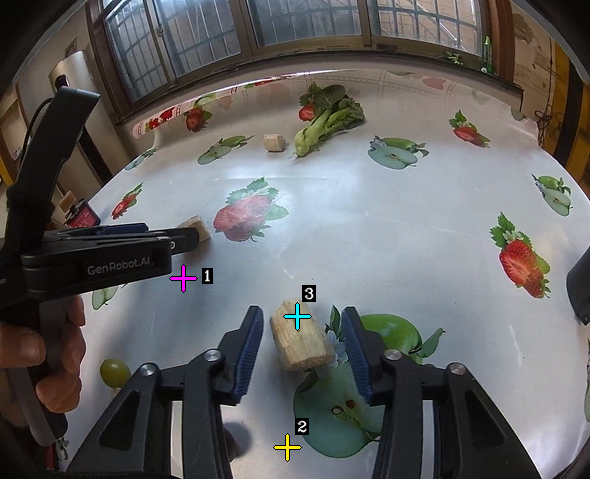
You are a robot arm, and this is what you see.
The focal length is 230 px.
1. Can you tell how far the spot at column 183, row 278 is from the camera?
approximately 172mm
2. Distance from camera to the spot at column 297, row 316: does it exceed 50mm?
yes
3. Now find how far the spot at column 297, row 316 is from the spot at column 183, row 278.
approximately 115mm
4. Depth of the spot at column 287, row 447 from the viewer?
approximately 90mm
